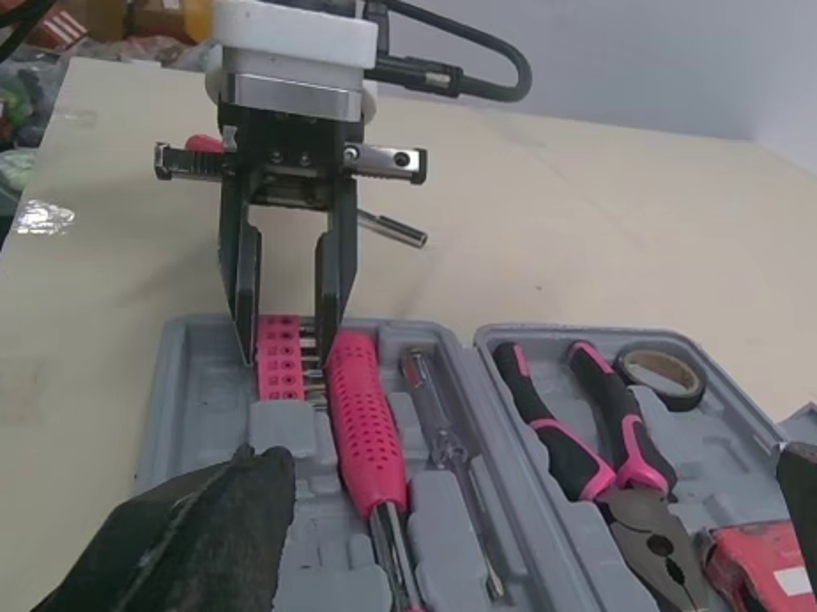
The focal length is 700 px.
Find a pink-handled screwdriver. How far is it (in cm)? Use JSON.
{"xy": [374, 473], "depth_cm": 22.6}
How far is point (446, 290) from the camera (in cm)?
37.5
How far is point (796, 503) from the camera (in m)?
0.094
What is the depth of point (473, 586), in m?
0.195
